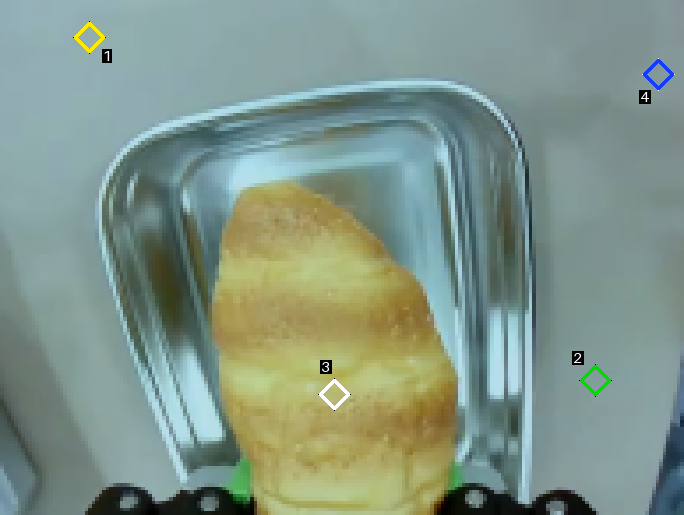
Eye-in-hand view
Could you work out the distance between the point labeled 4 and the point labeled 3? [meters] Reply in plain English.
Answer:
Roughly 0.198 metres.
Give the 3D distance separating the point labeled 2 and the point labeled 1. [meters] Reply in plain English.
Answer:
Estimated: 0.272 metres.
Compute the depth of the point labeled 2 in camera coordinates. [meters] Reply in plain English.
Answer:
It's 0.227 metres away.
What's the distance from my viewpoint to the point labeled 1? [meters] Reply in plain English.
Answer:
That's 0.179 metres.
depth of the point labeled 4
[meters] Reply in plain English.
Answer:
Its depth is about 0.187 metres.
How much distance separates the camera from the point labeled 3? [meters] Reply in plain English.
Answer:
Maybe 0.092 metres.
